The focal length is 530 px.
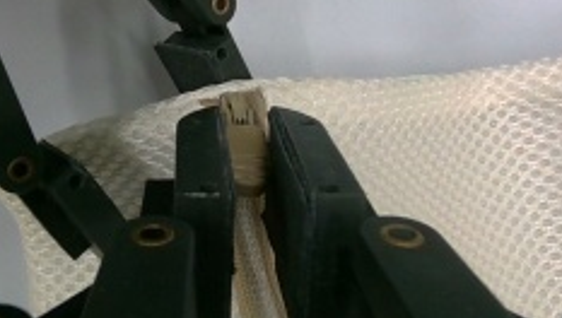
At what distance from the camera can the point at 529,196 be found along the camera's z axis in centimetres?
18.2

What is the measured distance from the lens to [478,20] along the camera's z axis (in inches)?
7.78

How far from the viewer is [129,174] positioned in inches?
6.02

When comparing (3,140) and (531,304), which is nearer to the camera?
(3,140)

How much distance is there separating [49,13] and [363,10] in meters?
0.112

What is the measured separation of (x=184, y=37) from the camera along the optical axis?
15.4 centimetres

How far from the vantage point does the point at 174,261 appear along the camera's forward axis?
2.60 inches

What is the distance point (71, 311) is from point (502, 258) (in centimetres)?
15.2

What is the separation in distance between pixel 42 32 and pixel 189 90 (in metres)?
0.060

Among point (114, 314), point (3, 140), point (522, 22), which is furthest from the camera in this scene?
point (522, 22)

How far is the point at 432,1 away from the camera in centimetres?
19.6

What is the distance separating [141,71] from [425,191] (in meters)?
0.103

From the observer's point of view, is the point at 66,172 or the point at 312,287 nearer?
the point at 312,287

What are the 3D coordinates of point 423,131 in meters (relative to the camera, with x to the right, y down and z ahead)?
(0.045, -0.009, 0.178)

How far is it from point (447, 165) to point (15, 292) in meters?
0.147

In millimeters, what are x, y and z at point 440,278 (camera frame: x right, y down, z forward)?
(19, 14, 68)

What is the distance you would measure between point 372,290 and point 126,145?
0.103 metres

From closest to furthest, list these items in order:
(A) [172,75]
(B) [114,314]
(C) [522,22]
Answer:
(B) [114,314]
(A) [172,75]
(C) [522,22]

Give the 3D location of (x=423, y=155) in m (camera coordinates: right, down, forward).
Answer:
(0.045, -0.002, 0.179)

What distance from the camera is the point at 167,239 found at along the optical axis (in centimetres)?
7.0

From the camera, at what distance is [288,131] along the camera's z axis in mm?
100

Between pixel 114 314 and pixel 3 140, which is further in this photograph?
pixel 3 140

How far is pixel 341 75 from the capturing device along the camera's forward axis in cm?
18.7
